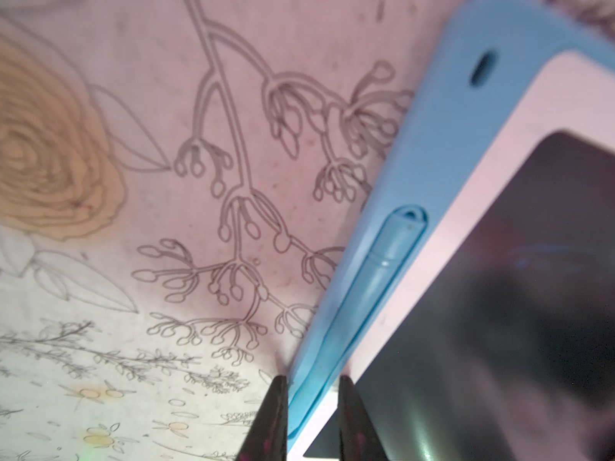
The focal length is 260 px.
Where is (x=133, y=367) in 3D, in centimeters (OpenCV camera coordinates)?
(-6.1, 4.5, 9.3)

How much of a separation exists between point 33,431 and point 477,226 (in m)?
0.194

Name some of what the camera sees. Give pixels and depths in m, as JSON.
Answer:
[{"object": "pen", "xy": [382, 271], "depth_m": 0.066}]

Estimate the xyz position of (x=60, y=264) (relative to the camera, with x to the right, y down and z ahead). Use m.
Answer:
(-0.061, 0.008, 0.067)

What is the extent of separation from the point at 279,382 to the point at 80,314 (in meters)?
0.062

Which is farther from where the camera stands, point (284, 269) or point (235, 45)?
point (284, 269)

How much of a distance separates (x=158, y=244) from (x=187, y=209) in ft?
0.042

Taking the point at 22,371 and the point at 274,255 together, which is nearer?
the point at 274,255

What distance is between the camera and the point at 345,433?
68 mm

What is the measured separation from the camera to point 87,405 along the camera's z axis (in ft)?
0.352

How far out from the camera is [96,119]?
0.159 ft

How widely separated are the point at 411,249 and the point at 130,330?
86 millimetres

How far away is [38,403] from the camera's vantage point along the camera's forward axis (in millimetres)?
105

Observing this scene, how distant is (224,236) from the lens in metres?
0.063

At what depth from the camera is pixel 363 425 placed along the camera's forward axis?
2.62 inches

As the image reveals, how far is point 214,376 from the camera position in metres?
0.097

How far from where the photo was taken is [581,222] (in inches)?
2.25

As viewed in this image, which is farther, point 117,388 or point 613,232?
point 117,388
